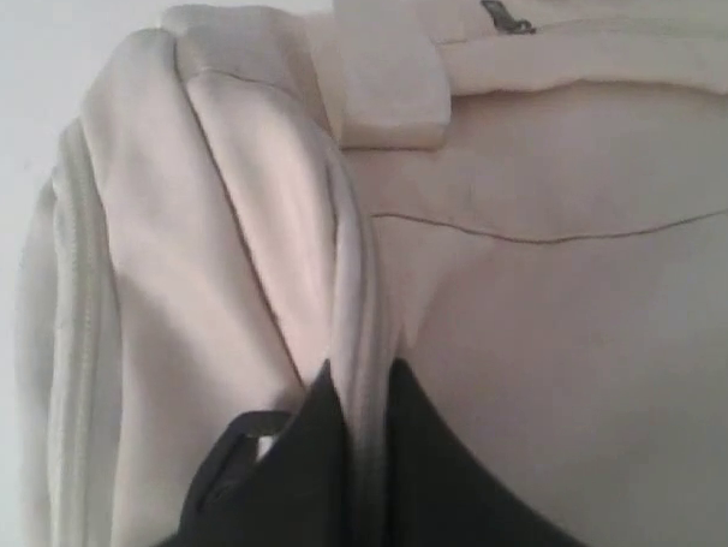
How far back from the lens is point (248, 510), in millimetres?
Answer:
Around 69 mm.
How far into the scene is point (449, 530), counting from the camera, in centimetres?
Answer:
It's about 6.6 cm away.
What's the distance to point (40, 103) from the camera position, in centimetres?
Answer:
Depth: 33.3 cm.
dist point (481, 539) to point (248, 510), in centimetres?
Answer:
2.6 cm
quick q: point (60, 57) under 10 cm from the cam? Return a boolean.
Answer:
False
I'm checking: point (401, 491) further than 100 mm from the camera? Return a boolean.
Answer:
False
